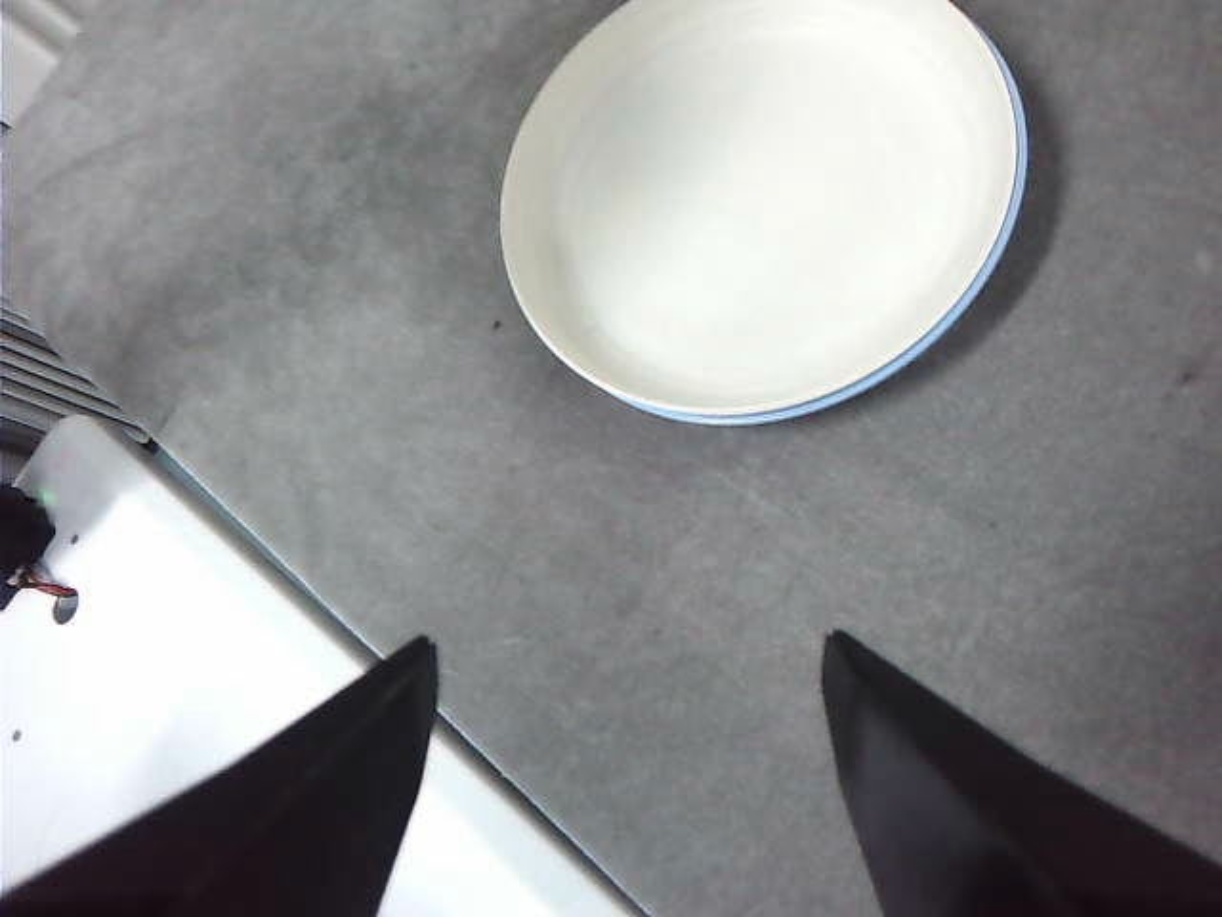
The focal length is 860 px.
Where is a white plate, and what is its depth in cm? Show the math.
Position in the image: (762, 191)
Edge pixels: (501, 213), (1018, 213)
Size in the image = 1018 − 501 = 517 px
Real size ≈ 20.7 cm
Depth = focal length × real size / size in the image = 860 × 20.7 / 517 = 34.4 cm
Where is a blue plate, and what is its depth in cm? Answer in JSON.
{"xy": [802, 211], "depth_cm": 35.5}
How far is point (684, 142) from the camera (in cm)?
38.8
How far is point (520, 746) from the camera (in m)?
0.340
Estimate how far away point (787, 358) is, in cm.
33.5
